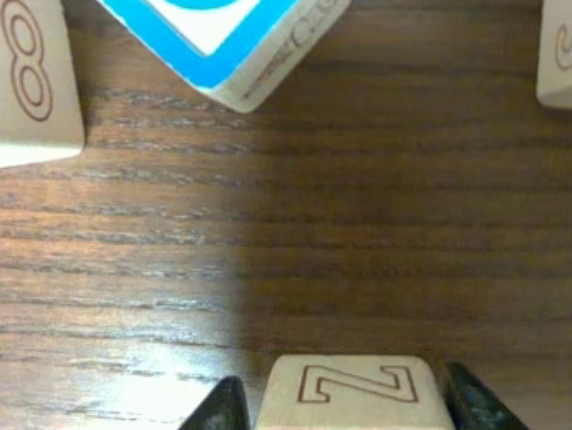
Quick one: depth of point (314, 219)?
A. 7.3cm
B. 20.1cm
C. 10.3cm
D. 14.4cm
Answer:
C. 10.3cm
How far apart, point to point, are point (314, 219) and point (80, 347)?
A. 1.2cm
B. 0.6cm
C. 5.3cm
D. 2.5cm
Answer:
C. 5.3cm
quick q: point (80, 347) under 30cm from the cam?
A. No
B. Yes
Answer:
B. Yes
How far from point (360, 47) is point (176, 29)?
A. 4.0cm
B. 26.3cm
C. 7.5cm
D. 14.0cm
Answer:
A. 4.0cm
